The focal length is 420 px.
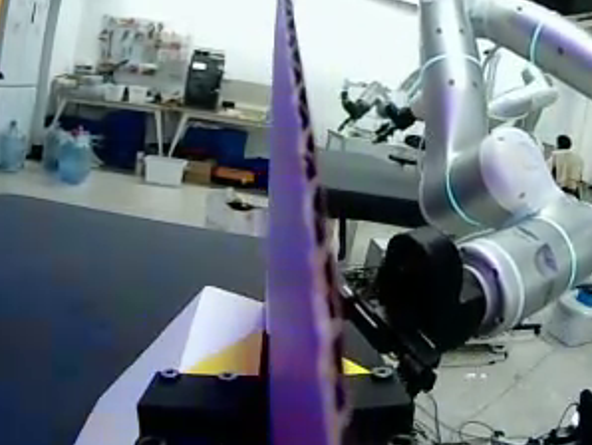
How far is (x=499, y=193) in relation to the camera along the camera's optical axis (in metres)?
0.399

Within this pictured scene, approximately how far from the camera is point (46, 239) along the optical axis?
557 millimetres

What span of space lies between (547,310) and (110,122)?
14.729 ft

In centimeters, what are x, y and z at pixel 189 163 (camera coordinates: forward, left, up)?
(427.9, 111.6, 60.8)

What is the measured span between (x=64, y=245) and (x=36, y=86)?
4485mm

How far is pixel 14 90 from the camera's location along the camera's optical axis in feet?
11.347

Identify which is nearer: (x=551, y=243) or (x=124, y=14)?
(x=551, y=243)

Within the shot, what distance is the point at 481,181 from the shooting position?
0.412m

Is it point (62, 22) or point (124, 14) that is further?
point (124, 14)

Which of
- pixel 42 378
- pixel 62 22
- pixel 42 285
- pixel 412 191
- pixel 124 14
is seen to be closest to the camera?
pixel 42 378

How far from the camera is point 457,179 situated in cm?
44.3

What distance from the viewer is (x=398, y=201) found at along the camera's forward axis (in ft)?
4.612

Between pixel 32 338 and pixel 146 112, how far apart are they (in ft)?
14.447

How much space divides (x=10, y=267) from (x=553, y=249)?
24.73 inches

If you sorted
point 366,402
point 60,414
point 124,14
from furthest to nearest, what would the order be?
1. point 124,14
2. point 60,414
3. point 366,402

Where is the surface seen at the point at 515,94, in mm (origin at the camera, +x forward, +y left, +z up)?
(1329, -807, 446)

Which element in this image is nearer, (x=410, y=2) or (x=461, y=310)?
(x=461, y=310)

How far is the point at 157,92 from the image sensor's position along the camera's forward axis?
4.551 meters

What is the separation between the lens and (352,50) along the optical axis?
4545 mm

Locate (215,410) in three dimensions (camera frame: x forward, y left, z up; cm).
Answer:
(7.8, 1.6, -3.8)

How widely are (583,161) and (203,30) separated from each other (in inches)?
197.85

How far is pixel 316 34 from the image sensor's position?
4.476 metres

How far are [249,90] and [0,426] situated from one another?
463.4 centimetres
